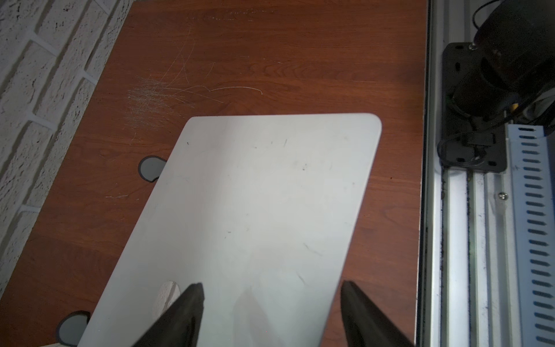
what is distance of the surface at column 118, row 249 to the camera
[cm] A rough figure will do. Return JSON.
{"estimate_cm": 35}
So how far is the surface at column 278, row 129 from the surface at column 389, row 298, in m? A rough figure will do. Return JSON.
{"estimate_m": 0.26}
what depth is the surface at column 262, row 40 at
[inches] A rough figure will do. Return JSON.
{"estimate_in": 16}
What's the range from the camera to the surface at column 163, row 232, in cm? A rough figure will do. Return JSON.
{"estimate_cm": 18}
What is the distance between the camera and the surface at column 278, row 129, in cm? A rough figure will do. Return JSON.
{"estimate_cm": 17}
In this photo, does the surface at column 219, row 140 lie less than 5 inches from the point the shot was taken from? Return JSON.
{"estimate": false}
